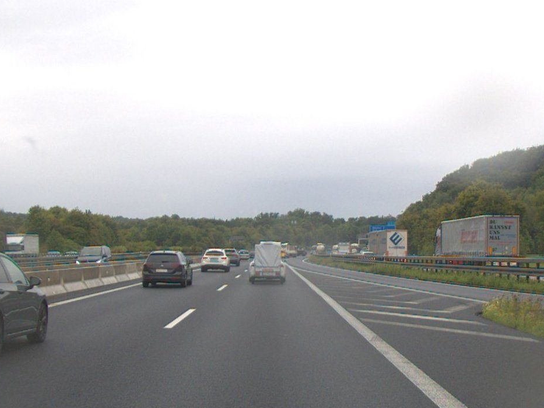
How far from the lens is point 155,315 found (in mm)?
22185

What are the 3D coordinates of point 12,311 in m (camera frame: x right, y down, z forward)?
(-3.72, 1.48, 13.57)

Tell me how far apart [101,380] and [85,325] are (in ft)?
26.5

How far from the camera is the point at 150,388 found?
10.4 m

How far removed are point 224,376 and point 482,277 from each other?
34.4 meters

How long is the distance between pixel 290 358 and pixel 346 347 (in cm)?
172

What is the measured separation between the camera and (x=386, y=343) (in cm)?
1580

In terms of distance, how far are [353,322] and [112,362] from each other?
8.53m

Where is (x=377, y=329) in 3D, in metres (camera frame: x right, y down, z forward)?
(2.09, 2.38, 18.59)

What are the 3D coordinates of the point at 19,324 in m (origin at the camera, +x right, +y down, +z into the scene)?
(-3.74, 1.72, 14.01)

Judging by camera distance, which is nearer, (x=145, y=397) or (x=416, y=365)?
(x=145, y=397)

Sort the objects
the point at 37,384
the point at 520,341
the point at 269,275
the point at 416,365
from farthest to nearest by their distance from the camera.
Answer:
1. the point at 269,275
2. the point at 520,341
3. the point at 416,365
4. the point at 37,384

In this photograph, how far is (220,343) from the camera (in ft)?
50.9

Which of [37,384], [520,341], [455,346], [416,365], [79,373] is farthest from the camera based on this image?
[520,341]

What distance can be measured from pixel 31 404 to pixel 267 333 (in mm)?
8589

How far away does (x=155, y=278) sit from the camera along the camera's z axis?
123ft

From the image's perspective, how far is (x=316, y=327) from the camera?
1907 centimetres

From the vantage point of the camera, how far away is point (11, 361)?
42.9 ft

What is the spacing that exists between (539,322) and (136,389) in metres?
11.1

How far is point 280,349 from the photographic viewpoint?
47.7 ft

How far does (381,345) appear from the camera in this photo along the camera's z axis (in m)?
15.3

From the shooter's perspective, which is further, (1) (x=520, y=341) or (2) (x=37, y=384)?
(1) (x=520, y=341)
